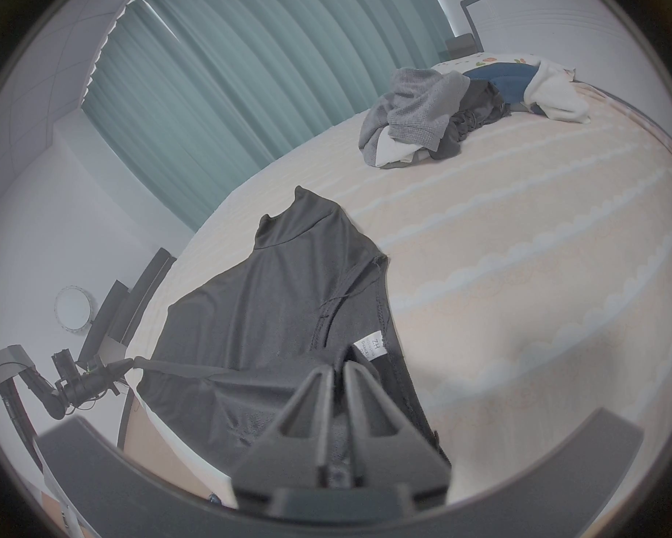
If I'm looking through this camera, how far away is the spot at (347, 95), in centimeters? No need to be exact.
About 100 centimeters.
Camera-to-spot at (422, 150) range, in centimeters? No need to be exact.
Estimated at 26 centimeters.
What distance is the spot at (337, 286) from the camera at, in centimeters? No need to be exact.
Roughly 19 centimeters.
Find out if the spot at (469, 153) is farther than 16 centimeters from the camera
yes
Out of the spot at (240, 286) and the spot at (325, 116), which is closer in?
The spot at (240, 286) is nearer the lens.
